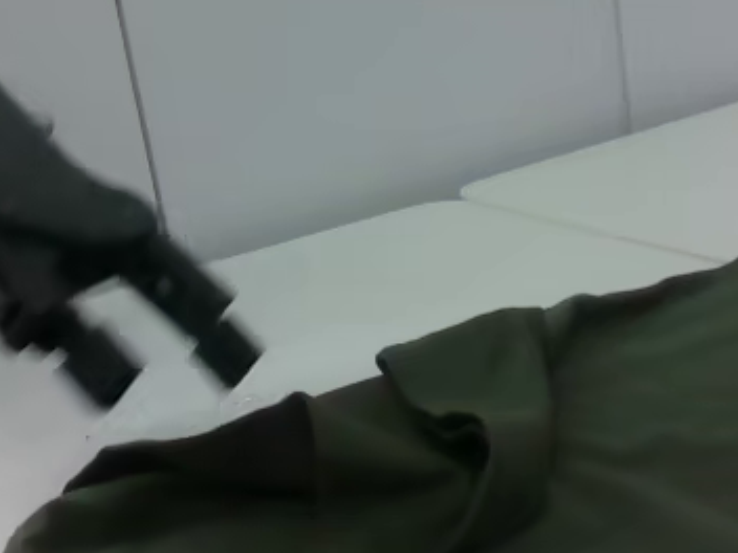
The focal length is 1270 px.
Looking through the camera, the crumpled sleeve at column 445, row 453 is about fifty-one centimetres away.
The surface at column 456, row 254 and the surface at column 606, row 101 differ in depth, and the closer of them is the surface at column 456, row 254.
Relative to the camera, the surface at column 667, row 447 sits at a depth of forty-nine centimetres.
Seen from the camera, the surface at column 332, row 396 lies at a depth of fifty-six centimetres.
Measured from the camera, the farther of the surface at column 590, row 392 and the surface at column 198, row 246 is the surface at column 198, row 246.
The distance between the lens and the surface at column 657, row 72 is one hundred four centimetres.
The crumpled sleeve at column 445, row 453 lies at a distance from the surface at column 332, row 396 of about seven centimetres.
